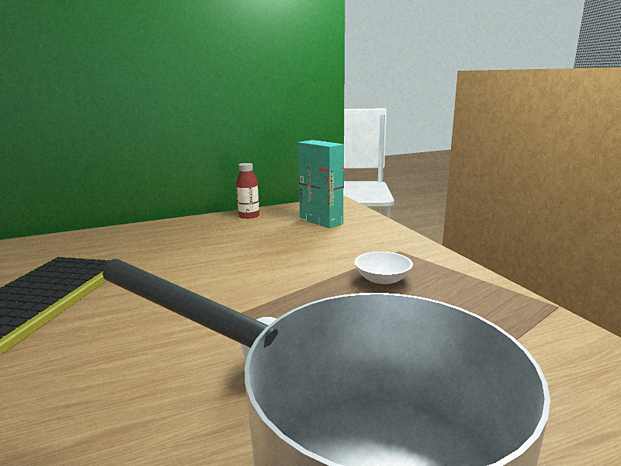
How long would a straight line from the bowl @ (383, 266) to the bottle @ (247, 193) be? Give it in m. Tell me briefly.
From the bowl @ (383, 266) to the bottle @ (247, 193) it is 0.394 metres.
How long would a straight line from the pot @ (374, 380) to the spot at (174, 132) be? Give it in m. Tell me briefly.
From the pot @ (374, 380) to the spot at (174, 132) it is 0.771 metres.
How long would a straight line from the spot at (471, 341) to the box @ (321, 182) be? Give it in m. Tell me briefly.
From the spot at (471, 341) to the box @ (321, 182) it is 0.586 metres.
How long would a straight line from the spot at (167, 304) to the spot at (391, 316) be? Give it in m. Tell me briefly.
From the spot at (167, 304) to the spot at (391, 316) it is 0.198 metres.
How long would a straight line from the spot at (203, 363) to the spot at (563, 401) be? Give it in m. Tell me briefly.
From the spot at (203, 363) to the spot at (563, 401) it is 0.372 metres.
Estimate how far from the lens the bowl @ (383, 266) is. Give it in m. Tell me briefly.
Along the camera's viewing axis, the bowl @ (383, 266) is 0.720 metres out.
